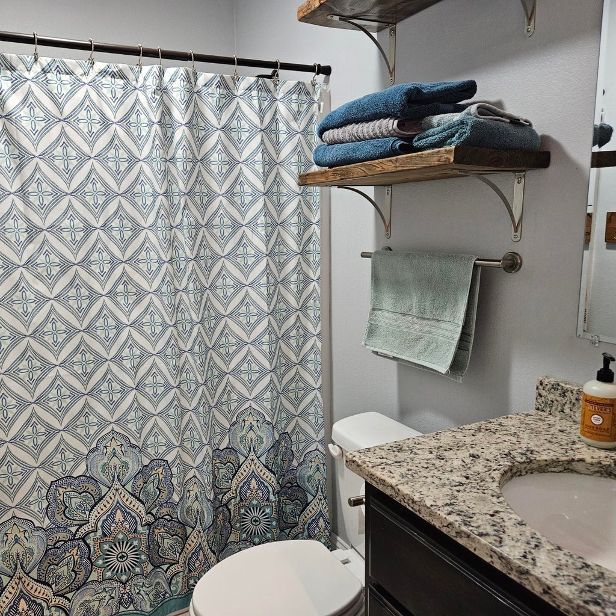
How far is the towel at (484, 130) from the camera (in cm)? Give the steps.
Opposite edges: (412, 140), (541, 140)
Actual size ≈ 27.8 cm
Apparent size = 541 − 412 = 129 px
Focal length ≈ 550 px
Depth = focal length × actual size / apparent size = 550 × 27.8 / 129 = 118.5 cm
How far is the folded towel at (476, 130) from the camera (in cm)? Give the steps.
Opposite edges: (412, 140), (541, 140)
Actual size ≈ 27.8 cm
Apparent size = 541 − 412 = 129 px
Depth = focal length × actual size / apparent size = 550 × 27.8 / 129 = 118.5 cm
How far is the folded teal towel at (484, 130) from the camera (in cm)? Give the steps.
Opposite edges: (413, 139), (540, 139)
Actual size ≈ 27.5 cm
Apparent size = 540 − 413 = 127 px
Depth = focal length × actual size / apparent size = 550 × 27.5 / 127 = 119.1 cm
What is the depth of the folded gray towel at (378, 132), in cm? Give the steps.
Opposite edges: (322, 134), (422, 126)
Actual size ≈ 26.1 cm
Apparent size = √((422 − 322)² + (134 − 126)²) = 100 px
Depth = focal length × actual size / apparent size = 550 × 26.1 / 100 = 143.6 cm
